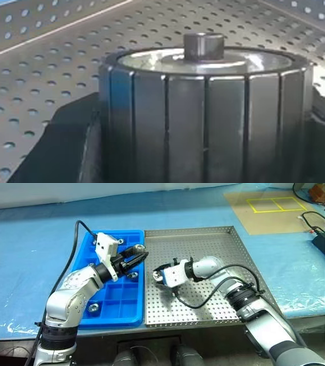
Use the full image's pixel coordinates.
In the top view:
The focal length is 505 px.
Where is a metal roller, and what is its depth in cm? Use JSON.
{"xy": [204, 124], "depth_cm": 7.6}
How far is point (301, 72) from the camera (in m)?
0.080
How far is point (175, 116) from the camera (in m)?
0.076
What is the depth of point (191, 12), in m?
0.477
